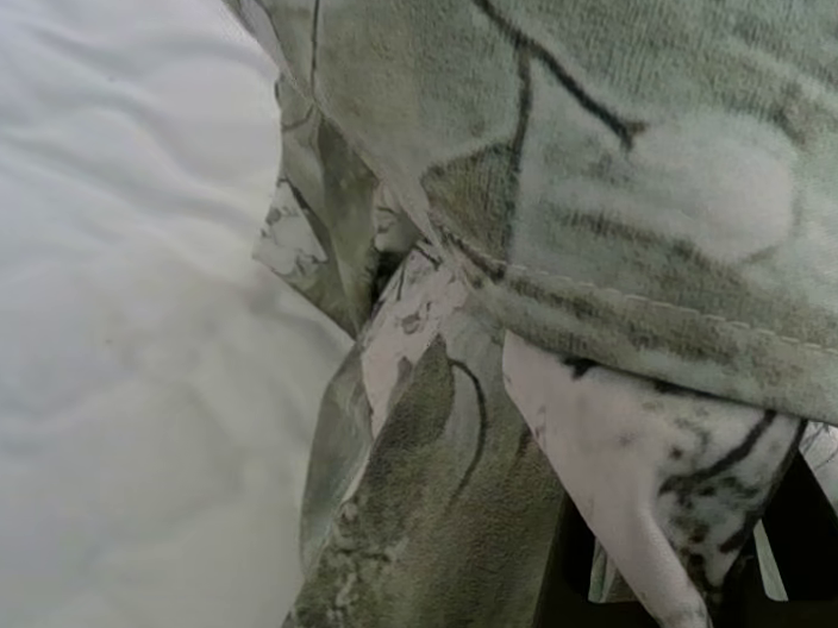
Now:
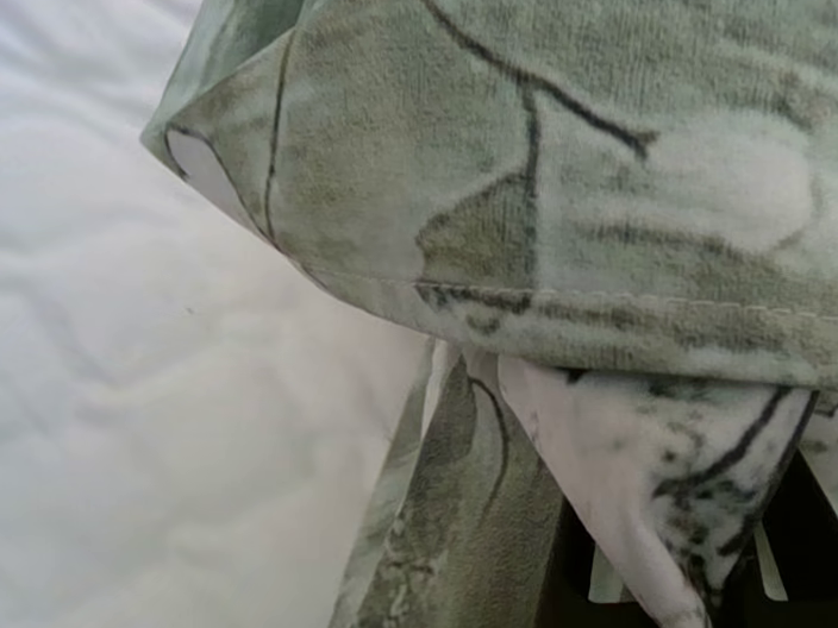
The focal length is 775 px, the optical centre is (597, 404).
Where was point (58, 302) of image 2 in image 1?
out of view
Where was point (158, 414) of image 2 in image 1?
[83, 442]
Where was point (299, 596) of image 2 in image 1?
[232, 608]
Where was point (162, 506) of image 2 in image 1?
[90, 530]
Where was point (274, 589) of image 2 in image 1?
[207, 603]
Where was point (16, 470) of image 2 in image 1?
out of view
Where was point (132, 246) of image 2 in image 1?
[48, 282]
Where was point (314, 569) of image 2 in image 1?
[246, 581]
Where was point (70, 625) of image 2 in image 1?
out of view
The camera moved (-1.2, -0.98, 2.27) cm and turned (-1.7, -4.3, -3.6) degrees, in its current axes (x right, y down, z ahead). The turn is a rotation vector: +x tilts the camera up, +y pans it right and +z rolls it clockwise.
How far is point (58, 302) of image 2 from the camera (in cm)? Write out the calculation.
Same point in image 1: out of view, so can't triangulate
Estimated depth ≈ 29.9 cm
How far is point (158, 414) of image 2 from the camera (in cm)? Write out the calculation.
Same point in image 1: (83, 442)
Lens distortion: small
With the camera's turn undone = (83, 442) rotated by (1.7, 4.3, 3.6) degrees = (162, 389)
Disparity in y = 389 − 414 = -25 px
Pixels from centre = 389 − 404 = -15 px
Depth = (focal length × move down − pixels from centre × move ahead) / disparity = (775 × (-0.98) − (-15) × 2.27) / (-25) = (-759.5 − (-34.05)) / (-25) = -725.45 / (-25) = 29.0 cm
